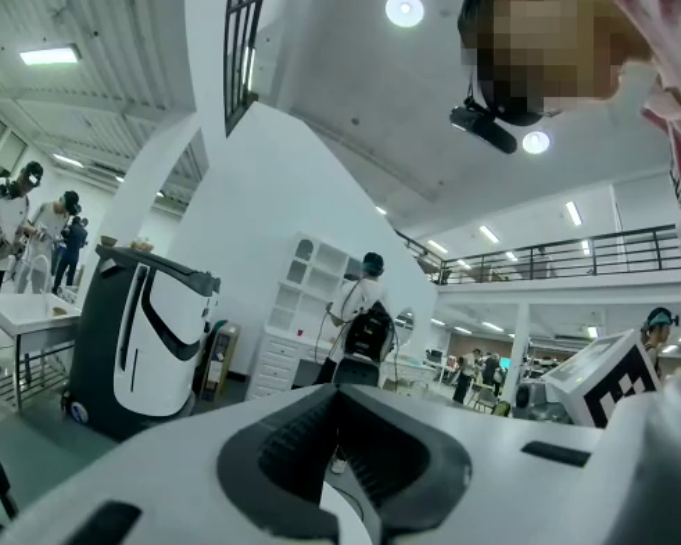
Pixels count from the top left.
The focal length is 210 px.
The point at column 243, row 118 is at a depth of 2.40 meters.
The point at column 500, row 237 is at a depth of 6.17 meters.
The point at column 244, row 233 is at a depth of 2.27 meters.
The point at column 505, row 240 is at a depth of 6.13 meters.
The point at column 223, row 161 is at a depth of 2.25 meters.
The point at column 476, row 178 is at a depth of 5.05 meters.
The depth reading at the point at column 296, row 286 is 2.23 meters.
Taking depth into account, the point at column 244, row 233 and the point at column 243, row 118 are 1.73 meters apart.
